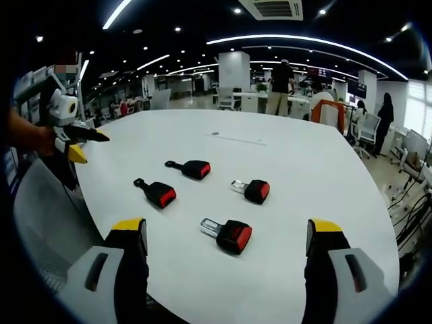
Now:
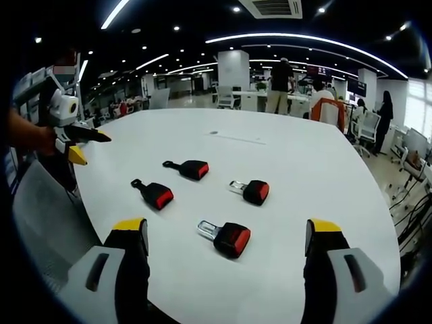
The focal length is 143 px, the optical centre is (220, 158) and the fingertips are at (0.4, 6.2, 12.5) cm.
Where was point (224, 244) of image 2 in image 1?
[227, 241]
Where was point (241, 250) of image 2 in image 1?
[243, 247]
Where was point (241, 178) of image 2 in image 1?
[243, 178]
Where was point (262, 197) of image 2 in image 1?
[263, 196]
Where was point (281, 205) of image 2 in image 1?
[281, 204]
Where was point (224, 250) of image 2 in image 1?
[226, 246]
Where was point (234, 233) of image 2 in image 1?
[236, 231]
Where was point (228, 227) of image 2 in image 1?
[230, 224]
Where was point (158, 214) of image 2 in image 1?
[161, 212]
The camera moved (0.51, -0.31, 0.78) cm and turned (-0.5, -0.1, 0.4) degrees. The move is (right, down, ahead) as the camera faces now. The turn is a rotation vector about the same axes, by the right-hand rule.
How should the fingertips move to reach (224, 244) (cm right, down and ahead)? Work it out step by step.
Match in image 1: (227, 241)
Lens distortion: too large to triangulate
Depth ≈ 18.5 cm
Right of the camera ≈ 0.6 cm
Down from the camera ≈ 13.0 cm
From the fingertips = (right, down, depth) − fingertips = (0.6, 13.0, 18.5) − (0.4, 6.2, 12.5) = (0.2, 6.8, 6.0) cm
Between the fingers? no
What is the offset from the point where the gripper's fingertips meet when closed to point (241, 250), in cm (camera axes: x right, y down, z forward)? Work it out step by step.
Match in image 1: (243, 247)
Lens distortion: too large to triangulate
Depth ≈ 18.8 cm
Right of the camera ≈ 3.4 cm
Down from the camera ≈ 14.5 cm
From the fingertips = (right, down, depth) − fingertips = (3.4, 14.5, 18.8) − (0.4, 6.2, 12.5) = (3.0, 8.3, 6.3) cm
Between the fingers? no
